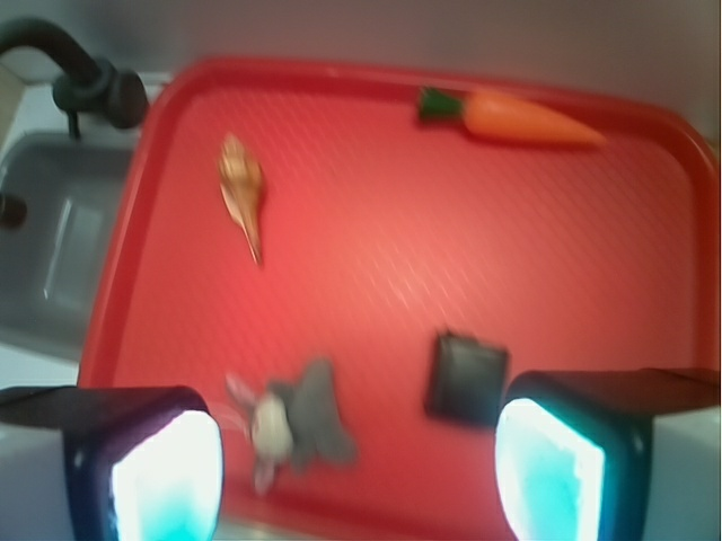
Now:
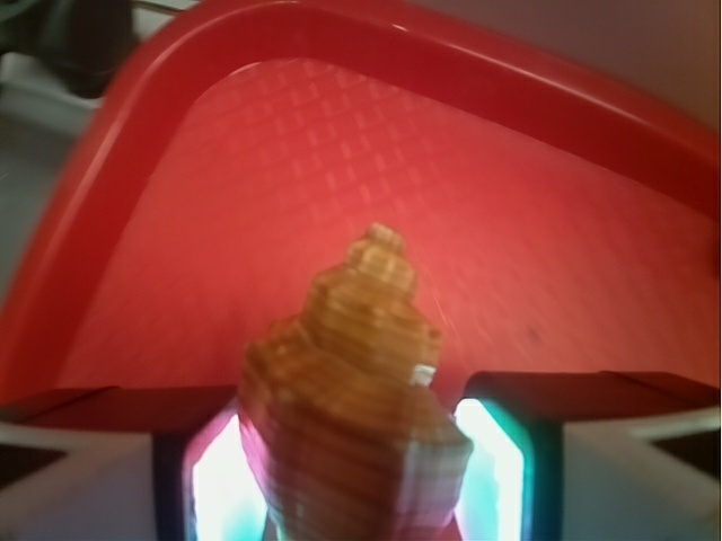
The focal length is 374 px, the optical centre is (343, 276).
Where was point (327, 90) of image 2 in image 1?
[236, 102]
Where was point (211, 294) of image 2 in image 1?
[203, 199]
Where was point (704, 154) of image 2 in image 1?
[398, 81]
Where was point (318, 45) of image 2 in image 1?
[227, 83]
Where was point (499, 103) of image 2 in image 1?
[307, 87]
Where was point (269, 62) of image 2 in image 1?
[208, 96]
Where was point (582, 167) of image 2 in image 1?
[353, 105]
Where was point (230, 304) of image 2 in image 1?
[212, 201]
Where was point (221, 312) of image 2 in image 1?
[209, 205]
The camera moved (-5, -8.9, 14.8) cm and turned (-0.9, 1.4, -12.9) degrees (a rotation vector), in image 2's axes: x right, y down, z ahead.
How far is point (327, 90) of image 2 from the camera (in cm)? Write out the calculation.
Same point in image 1: (236, 102)
Lens distortion: small
Corrected for the turn = (236, 102) rotated by (0.9, -1.4, 12.9) degrees = (268, 73)
Parallax in x = 268 - 327 = -59 px
Pixels from centre = 268 - 343 = -75 px
Depth = (focal length · move right - pixels from centre · move ahead) / parallax = (374 · (-5) - (-75) · 14.8) / (-59) = (-1870 - (-1110)) / (-59) = -760 / (-59) = 12.9 cm
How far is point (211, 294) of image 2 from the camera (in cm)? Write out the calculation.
Same point in image 1: (203, 199)
Lens distortion: small
Corrected for the turn = (203, 199) rotated by (0.9, -1.4, 12.9) degrees = (214, 161)
Parallax in y = 161 - 294 = -133 px
Pixels from centre = 161 - 276 = -115 px
Depth = (focal length · move down - pixels from centre · move ahead) / parallax = (374 · (-8.9) - (-115) · 14.8) / (-133) = (-3328.6 - (-1702)) / (-133) = -1626.6 / (-133) = 12.2 cm
